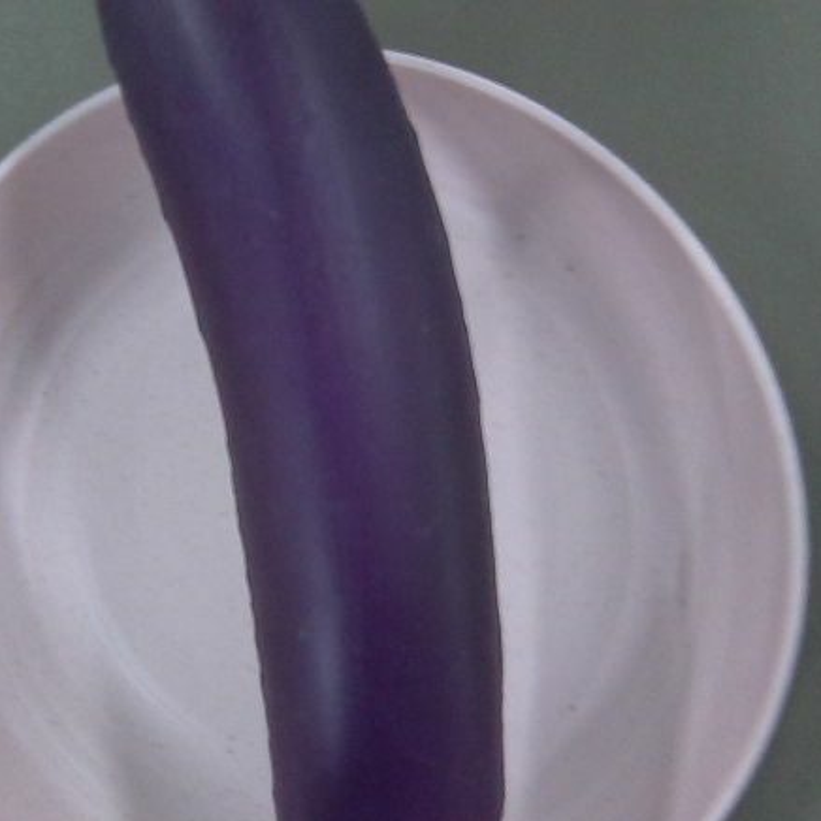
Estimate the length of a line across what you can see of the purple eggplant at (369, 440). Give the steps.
Real size ≈ 2.9 cm
Endpoints: (232, 466), (478, 421)
Size in the image = √((478 - 232)² + (466 - 421)²) = 250 px
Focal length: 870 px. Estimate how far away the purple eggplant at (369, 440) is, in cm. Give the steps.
Depth = focal length × real size / size in the image = 870 × 2.9 / 250 = 10.1 cm
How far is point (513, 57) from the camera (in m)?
0.207
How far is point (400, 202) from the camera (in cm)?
9.5
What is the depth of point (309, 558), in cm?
9.6
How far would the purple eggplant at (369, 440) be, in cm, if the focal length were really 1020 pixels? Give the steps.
Depth = focal length × real size / size in the image = 1020 × 2.9 / 250 = 11.8 cm
